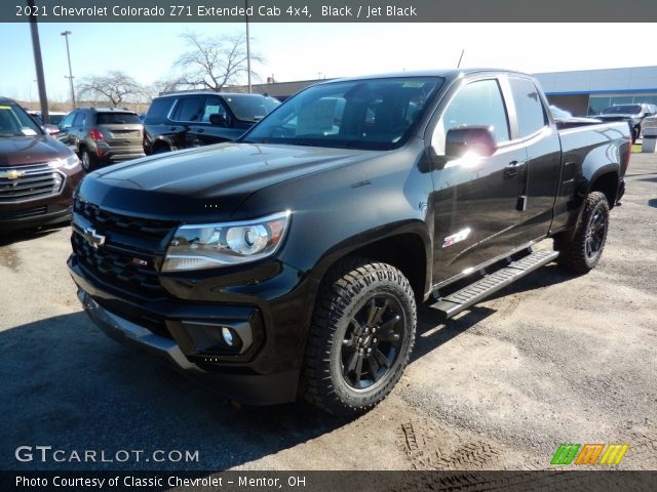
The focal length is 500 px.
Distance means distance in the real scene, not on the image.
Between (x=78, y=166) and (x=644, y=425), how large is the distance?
701 centimetres

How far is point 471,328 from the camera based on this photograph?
3938 millimetres

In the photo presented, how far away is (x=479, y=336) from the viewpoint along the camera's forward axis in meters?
3.79

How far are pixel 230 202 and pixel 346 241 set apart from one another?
599mm

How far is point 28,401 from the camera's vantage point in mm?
2893

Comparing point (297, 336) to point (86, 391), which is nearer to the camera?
point (297, 336)

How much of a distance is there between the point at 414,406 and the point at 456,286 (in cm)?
134

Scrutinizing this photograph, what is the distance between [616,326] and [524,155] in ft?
5.10

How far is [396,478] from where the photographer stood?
234 centimetres

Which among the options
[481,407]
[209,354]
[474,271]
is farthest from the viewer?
[474,271]

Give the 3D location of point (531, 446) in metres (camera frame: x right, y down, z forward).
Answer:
(1.04, 1.03, 2.56)

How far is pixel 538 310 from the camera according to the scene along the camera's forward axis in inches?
170

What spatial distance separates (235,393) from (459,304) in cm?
160

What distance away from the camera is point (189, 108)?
9547mm

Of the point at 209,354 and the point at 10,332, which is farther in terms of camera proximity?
the point at 10,332

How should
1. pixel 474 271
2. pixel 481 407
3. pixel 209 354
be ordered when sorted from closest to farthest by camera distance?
pixel 209 354 < pixel 481 407 < pixel 474 271

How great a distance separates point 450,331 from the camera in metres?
3.87

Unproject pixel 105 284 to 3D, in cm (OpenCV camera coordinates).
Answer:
(-118, 20, 263)

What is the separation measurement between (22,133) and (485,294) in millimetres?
6930

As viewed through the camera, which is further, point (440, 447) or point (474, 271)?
point (474, 271)

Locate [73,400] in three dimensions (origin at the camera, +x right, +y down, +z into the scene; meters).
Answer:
(-1.49, 0.90, 2.90)

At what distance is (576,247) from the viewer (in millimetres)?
4996

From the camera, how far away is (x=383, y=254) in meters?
3.03
